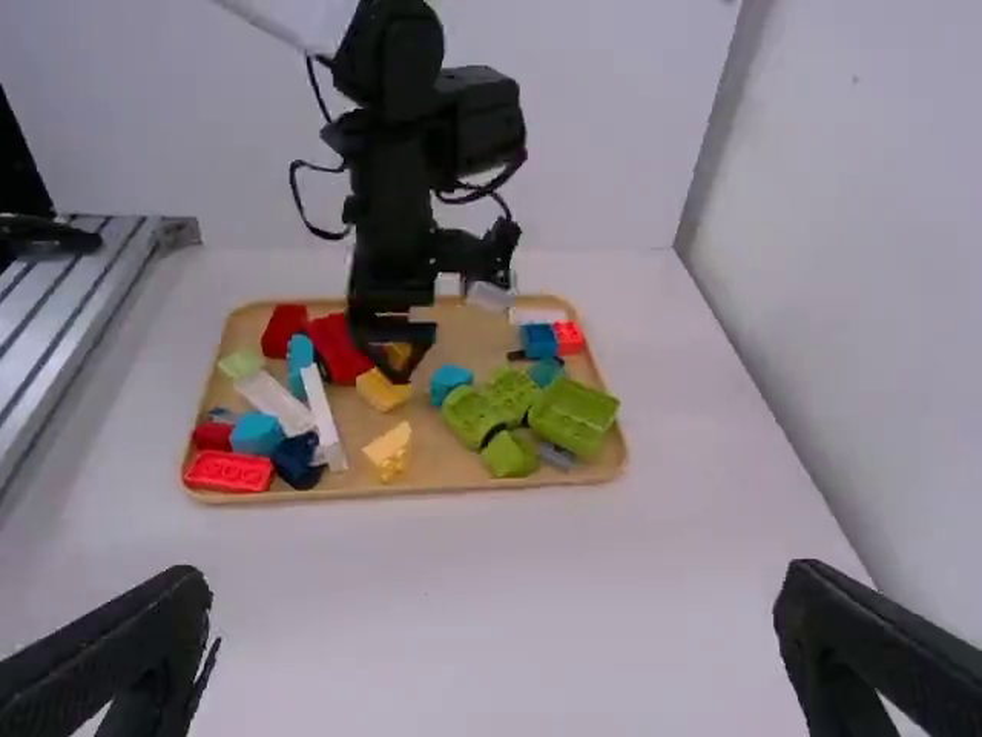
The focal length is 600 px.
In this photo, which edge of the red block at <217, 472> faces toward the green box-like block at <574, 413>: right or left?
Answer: Right
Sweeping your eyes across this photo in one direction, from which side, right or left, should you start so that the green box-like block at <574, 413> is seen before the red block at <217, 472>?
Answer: Right
